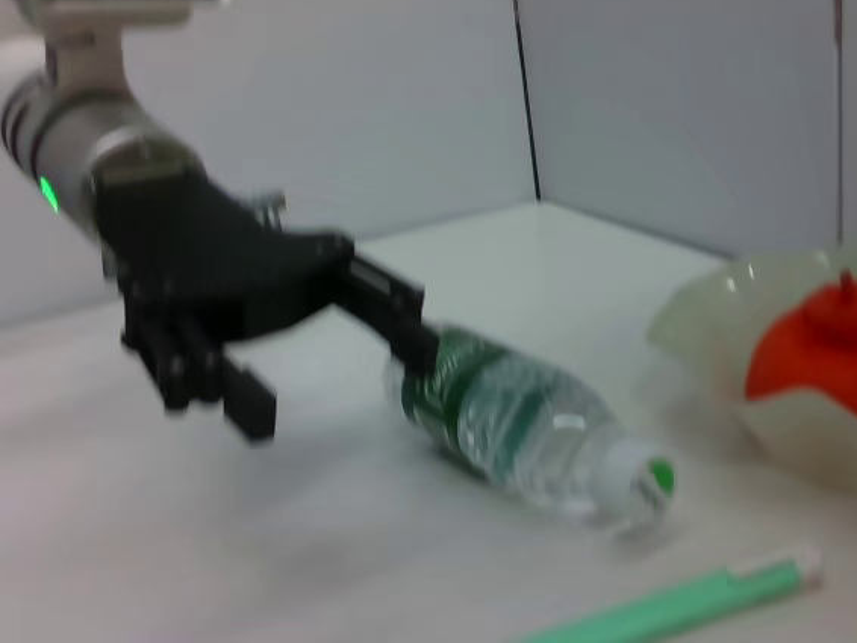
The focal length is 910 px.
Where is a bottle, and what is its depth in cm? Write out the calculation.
Location: (521, 422)
Endpoints: (494, 486), (569, 372)
Apparent span = √((569 - 494)² + (486 - 372)²) = 136 px
Physical span ≈ 6.3 cm
Distance = focal length · physical span / apparent span = 910 · 6.3 / 136 = 42.2 cm
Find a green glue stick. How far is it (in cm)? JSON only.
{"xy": [680, 607], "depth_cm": 33.0}
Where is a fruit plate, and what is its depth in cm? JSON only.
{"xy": [706, 326], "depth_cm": 48.5}
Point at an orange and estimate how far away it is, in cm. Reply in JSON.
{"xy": [841, 357], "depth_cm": 41.7}
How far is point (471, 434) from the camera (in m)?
0.421
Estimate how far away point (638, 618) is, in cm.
32.7
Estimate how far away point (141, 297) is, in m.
0.331
